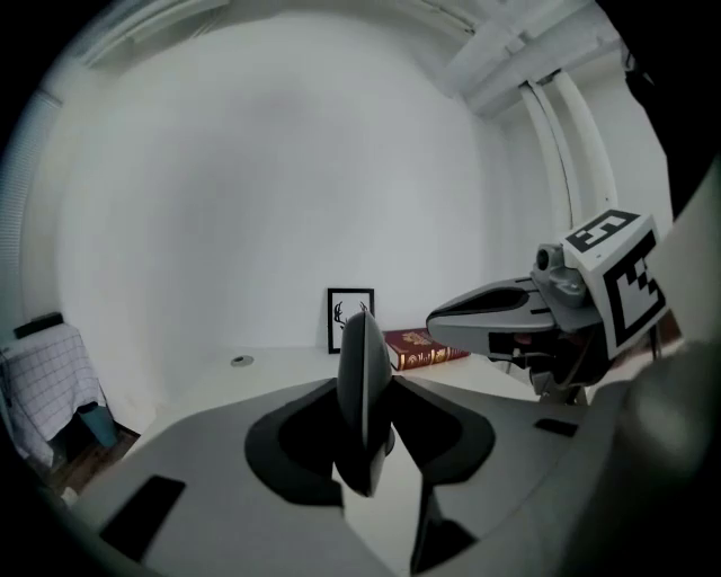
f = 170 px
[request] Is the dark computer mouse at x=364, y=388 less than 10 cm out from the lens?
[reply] Yes.
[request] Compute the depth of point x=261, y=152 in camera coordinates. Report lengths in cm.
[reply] 41.7
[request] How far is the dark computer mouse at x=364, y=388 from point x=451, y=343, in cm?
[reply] 8.2
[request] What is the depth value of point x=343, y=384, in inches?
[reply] 3.4
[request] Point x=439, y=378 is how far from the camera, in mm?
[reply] 376
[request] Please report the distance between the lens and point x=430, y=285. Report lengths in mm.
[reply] 610
